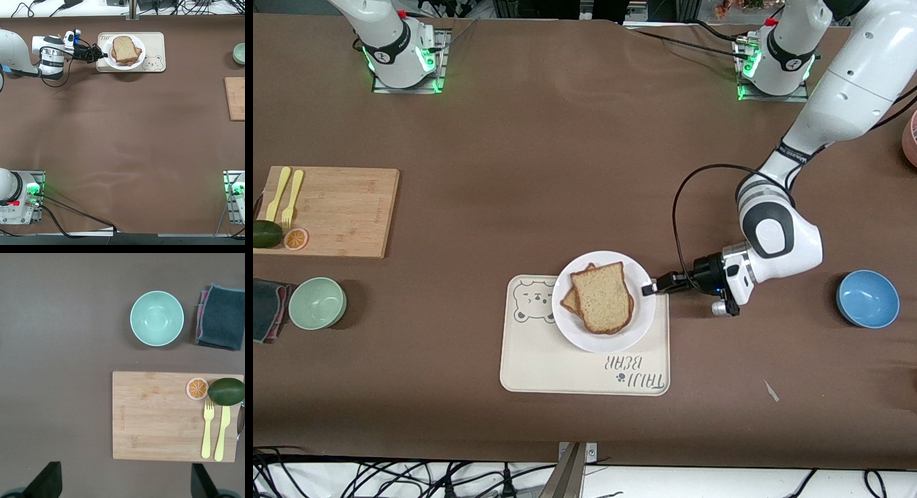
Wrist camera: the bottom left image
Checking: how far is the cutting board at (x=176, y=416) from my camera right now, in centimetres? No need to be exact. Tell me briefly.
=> Estimated at 57 cm.
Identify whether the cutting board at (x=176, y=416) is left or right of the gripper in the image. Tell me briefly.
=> Confirmed: right.
